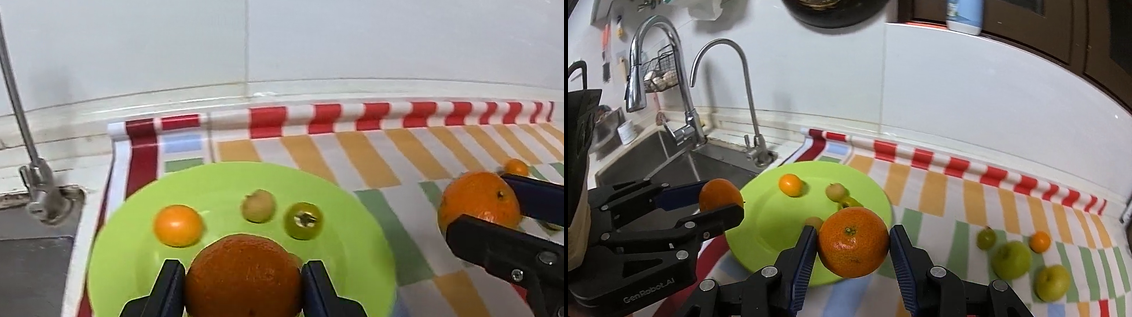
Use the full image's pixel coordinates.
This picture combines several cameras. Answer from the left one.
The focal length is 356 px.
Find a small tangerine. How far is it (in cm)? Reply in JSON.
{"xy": [179, 226], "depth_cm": 25.6}
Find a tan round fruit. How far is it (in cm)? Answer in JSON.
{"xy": [258, 205], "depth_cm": 28.3}
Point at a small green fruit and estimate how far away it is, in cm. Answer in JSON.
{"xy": [304, 220], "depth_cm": 26.7}
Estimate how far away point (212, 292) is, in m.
0.10
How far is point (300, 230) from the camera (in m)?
0.27
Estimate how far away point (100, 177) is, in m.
0.36
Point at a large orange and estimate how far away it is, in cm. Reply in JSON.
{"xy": [242, 290], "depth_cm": 10.4}
